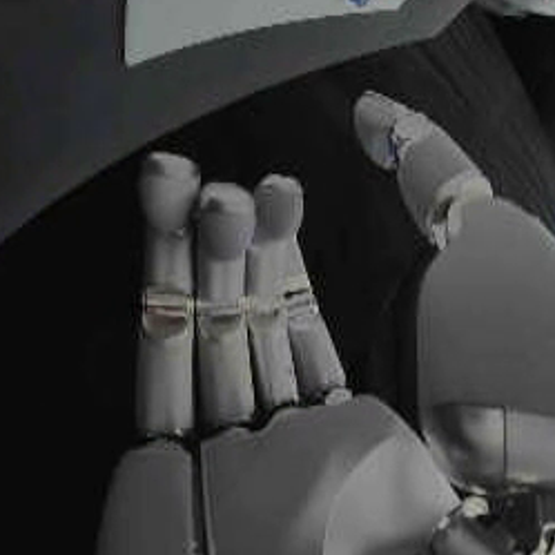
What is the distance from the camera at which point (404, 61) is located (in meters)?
1.15

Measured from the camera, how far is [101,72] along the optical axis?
7.07 inches

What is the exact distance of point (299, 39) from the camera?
1.020 ft

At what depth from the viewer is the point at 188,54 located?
0.750ft

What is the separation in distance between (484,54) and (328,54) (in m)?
2.00

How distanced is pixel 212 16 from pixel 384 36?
0.42 meters

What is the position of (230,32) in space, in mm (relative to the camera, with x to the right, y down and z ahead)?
(-50, -168, 229)

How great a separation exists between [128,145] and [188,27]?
11.8 cm

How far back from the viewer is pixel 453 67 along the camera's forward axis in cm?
132.3

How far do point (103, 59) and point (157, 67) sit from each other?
0.174 ft

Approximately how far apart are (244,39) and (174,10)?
10.4 cm

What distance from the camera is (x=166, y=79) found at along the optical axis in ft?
0.77

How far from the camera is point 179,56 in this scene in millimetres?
223

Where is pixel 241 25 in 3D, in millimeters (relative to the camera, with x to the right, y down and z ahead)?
(-40, -174, 228)

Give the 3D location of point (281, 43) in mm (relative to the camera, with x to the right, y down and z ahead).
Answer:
(-4, -211, 301)

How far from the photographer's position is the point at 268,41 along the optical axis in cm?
28.2

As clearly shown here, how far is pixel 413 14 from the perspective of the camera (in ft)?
1.42
